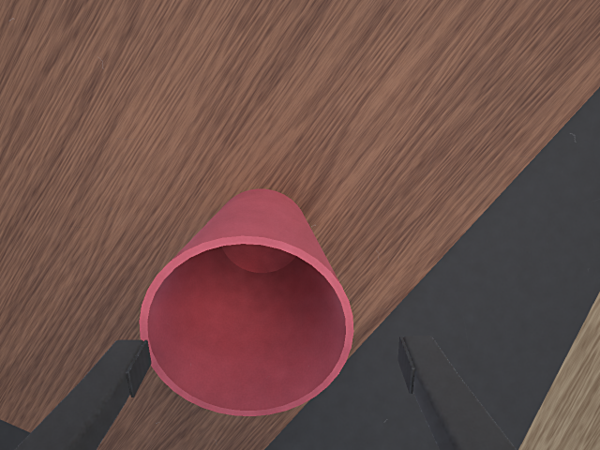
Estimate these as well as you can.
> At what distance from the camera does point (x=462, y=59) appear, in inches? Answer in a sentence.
The range from the camera to point (x=462, y=59) is 8.9 in.
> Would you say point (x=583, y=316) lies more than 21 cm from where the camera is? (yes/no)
Yes
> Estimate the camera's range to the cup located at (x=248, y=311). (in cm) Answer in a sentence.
Looking through the camera, the cup located at (x=248, y=311) is about 22.8 cm away.
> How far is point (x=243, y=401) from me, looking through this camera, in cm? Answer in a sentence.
Point (x=243, y=401) is at a depth of 17.6 cm.
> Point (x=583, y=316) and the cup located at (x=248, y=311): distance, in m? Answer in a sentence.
The vector from point (x=583, y=316) to the cup located at (x=248, y=311) has a length of 0.238 m.
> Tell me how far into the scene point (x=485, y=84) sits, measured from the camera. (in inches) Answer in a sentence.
The estimated depth of point (x=485, y=84) from the camera is 9.1 in.
